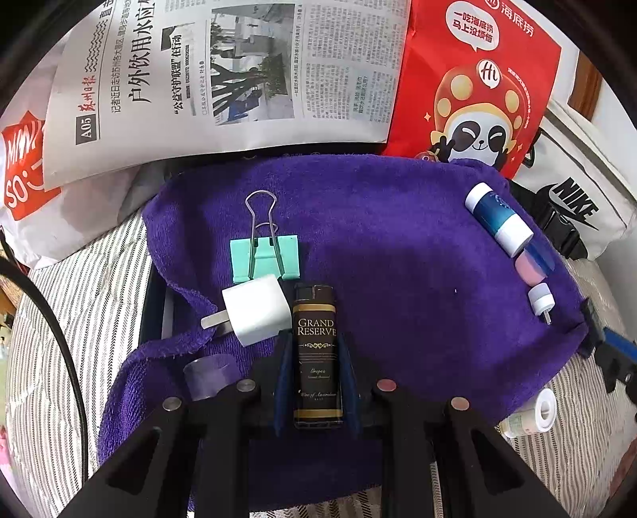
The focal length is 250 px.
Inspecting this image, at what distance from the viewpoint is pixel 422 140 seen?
0.651 ft

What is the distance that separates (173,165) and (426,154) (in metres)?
0.25

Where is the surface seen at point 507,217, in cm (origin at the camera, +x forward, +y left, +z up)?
(17.0, -17.9, 5.5)

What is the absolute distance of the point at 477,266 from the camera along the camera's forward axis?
17.1 cm

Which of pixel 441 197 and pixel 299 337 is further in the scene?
pixel 441 197

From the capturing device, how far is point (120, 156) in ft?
0.28

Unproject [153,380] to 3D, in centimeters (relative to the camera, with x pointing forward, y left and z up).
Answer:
(8.2, 7.0, -4.5)

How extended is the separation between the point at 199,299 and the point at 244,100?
5.40 inches

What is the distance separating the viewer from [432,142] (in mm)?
199

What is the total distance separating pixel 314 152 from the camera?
0.613 ft

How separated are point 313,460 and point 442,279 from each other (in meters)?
0.14

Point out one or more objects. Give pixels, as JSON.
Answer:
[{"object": "Miniso plastic bag", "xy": [24, 167]}, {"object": "newspaper", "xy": [223, 71]}]

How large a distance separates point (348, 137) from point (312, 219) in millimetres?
82

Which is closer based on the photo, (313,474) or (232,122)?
(313,474)

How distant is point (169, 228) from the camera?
0.424 ft

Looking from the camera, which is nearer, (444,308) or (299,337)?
(299,337)

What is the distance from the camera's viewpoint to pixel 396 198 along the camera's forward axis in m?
0.21

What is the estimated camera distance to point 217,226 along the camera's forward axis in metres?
0.17
